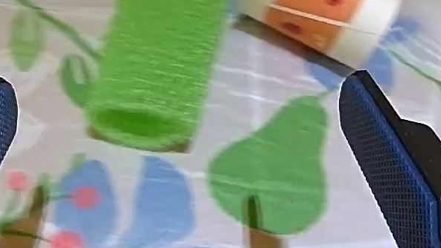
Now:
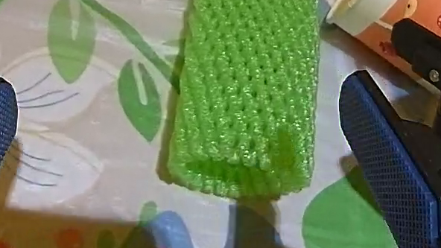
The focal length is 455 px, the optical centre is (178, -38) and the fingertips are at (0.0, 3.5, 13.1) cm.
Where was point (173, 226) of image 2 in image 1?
[97, 171]
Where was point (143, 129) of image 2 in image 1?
[78, 102]
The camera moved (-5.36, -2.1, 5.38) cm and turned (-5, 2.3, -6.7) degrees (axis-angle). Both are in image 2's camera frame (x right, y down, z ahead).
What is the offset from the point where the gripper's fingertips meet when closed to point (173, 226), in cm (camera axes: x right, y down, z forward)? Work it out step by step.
In image 1: (97, 171)
Lens distortion: too large to triangulate
Depth by eye ≈ 14.3 cm
Right of the camera ≈ -0.2 cm
Down from the camera ≈ 9.5 cm
Offset = (right, down, depth) − fingertips = (-0.2, 9.5, 14.3) − (0.0, 3.5, 13.1) = (-0.2, 6.0, 1.2) cm
Would closing now pinch that exact spot? no
